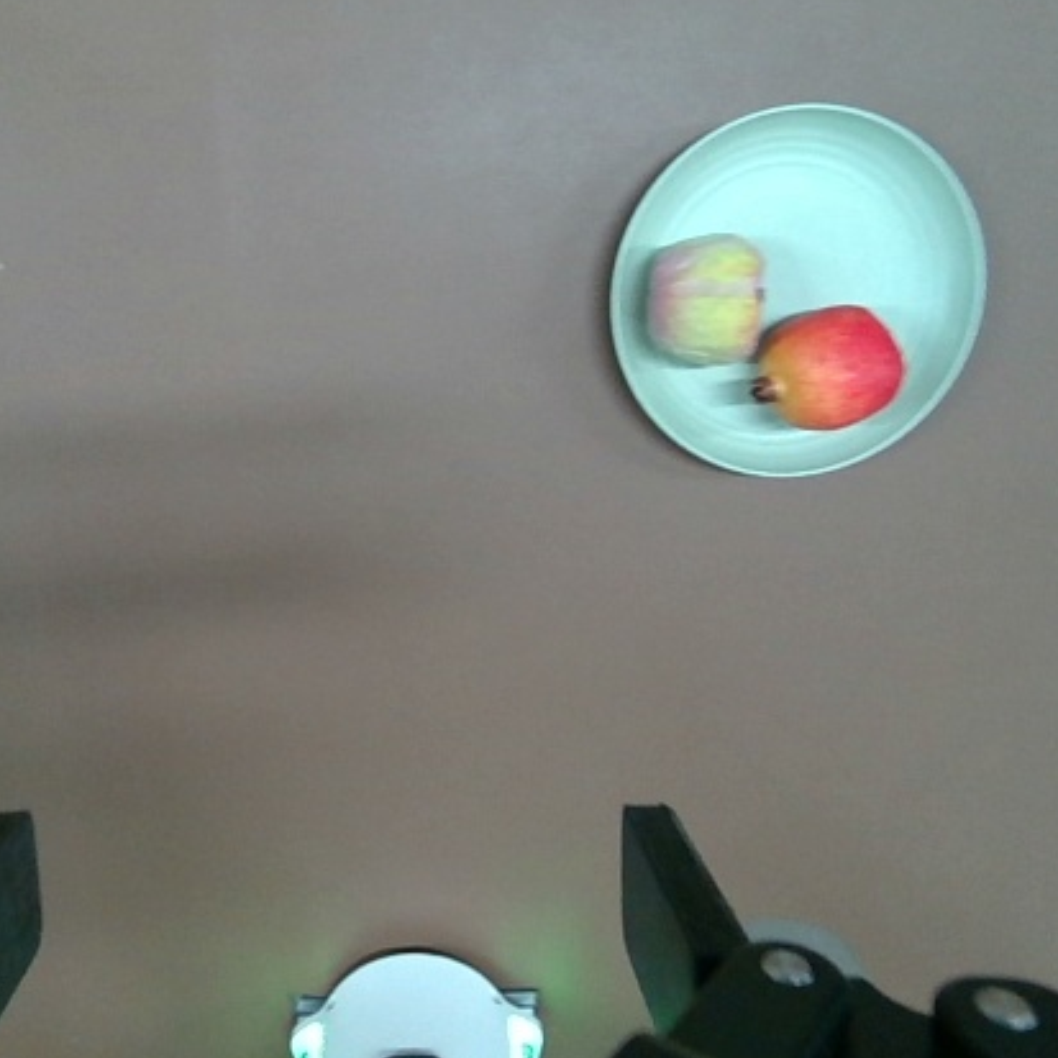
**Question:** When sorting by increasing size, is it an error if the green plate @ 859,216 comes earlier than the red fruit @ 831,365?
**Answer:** yes

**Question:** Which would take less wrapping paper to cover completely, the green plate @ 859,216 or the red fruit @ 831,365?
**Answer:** the red fruit

